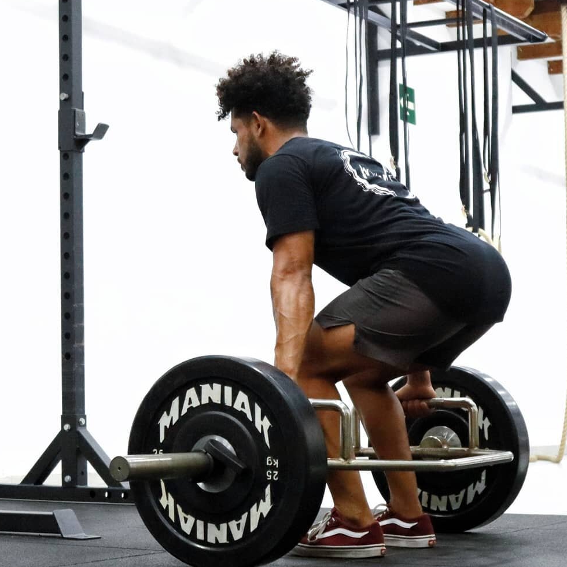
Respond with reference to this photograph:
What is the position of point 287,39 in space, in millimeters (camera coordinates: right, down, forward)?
(19, -1216, 6182)

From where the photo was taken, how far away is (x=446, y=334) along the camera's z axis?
2498 millimetres

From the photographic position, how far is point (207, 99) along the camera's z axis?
558 cm

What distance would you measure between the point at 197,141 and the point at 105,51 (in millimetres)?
699

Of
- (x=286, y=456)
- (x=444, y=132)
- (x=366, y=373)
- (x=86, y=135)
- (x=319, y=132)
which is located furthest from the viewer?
(x=444, y=132)

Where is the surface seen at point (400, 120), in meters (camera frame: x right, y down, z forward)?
(0.66, -0.92, 7.03)

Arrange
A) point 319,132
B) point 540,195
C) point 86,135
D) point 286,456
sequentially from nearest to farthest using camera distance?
point 286,456 → point 86,135 → point 319,132 → point 540,195

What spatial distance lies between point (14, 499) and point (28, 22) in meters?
1.82

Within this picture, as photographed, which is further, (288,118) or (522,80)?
(522,80)

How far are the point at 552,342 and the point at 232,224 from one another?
3910mm

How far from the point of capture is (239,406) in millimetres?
2203

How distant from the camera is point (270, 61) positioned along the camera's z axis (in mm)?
2544

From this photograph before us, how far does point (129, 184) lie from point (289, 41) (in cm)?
155

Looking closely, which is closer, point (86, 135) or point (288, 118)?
point (288, 118)

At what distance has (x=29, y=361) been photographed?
449 centimetres

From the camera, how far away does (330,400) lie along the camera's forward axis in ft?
7.89

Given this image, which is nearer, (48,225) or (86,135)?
(86,135)

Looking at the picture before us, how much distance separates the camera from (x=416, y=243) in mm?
2432

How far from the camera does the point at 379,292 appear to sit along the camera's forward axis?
242 centimetres

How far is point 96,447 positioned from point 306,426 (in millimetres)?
1653

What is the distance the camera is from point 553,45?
27.6 ft

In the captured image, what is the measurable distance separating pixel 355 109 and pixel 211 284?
1632mm

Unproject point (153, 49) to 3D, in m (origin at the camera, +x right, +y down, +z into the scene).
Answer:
(-0.55, -0.99, 5.24)
